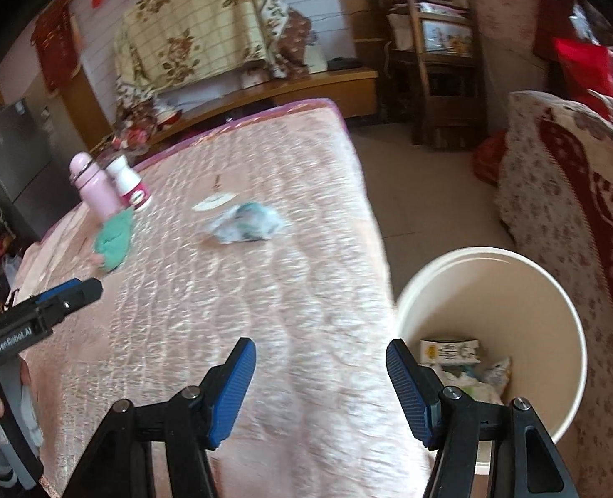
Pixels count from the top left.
point (505,141) z-depth: 30.9 inches
the pink label @ (136,195) depth estimate: 14.9 inches
pixel of the flat cream disc: (214,201)
crumpled whitish-teal wrapper (x, y): (245,222)
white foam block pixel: Not in the image
spatial distance point (490,407) to point (438,318): 14.2 inches
